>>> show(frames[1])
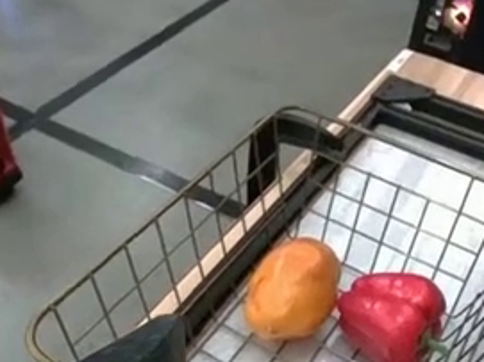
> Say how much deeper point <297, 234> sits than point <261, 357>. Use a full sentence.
In this image, point <297, 234> is behind point <261, 357> by roughly 10 centimetres.
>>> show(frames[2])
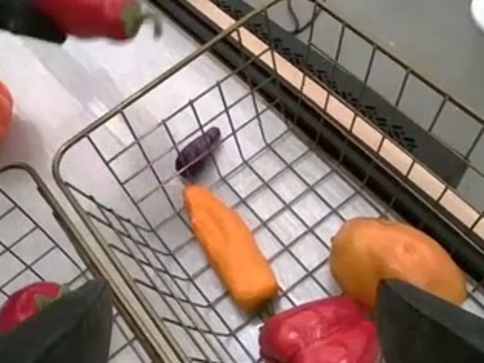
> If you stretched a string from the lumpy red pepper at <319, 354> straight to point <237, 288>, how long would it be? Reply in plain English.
Straight-line distance, the lumpy red pepper at <319, 354> to point <237, 288>: 8 centimetres.
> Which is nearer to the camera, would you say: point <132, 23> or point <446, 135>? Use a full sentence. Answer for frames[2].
Out of point <132, 23> and point <446, 135>, closest to the camera is point <132, 23>.
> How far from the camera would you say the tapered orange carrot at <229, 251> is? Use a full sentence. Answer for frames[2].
The estimated depth of the tapered orange carrot at <229, 251> from the camera is 38 centimetres.
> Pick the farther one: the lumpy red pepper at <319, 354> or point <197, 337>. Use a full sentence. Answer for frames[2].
From the camera's viewpoint, the farther of the lumpy red pepper at <319, 354> and point <197, 337> is point <197, 337>.
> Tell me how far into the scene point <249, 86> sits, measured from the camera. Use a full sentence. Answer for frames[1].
The distance from the camera to point <249, 86> is 229 centimetres.
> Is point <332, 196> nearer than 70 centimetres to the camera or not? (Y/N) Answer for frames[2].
Y.
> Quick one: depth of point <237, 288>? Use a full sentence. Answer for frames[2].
The camera is separated from point <237, 288> by 36 centimetres.
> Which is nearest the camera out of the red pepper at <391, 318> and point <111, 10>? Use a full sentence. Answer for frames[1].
Of the red pepper at <391, 318> and point <111, 10>, the camera is closer to the red pepper at <391, 318>.
